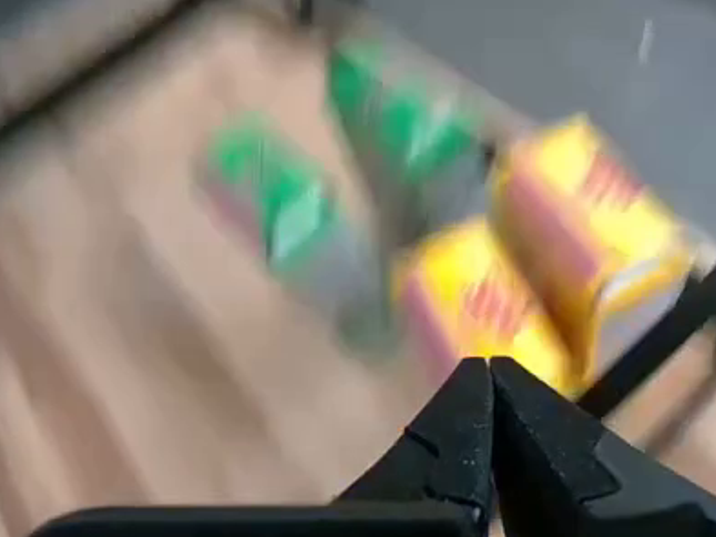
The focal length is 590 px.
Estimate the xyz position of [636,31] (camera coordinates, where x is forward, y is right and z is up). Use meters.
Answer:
(1.381, 0.684, 0.583)

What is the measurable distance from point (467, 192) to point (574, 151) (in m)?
0.07

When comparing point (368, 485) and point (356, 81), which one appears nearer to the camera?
point (368, 485)

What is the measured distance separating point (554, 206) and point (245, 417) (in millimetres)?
271

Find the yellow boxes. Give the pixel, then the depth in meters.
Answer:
(574,224), 0.195 meters

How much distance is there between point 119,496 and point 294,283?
0.772ft

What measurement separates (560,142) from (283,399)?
0.21 meters

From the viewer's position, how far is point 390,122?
0.25 metres

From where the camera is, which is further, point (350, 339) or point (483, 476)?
point (350, 339)

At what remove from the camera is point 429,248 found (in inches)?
8.40

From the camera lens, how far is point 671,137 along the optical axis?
1200mm

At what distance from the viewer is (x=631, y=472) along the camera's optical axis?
61 mm

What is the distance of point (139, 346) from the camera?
1.497ft

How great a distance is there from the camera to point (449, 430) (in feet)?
0.24

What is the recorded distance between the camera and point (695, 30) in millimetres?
1329

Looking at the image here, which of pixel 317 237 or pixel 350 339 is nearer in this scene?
pixel 317 237

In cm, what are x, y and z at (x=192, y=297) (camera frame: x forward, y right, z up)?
(40.5, -10.6, -1.9)

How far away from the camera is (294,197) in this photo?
0.24m
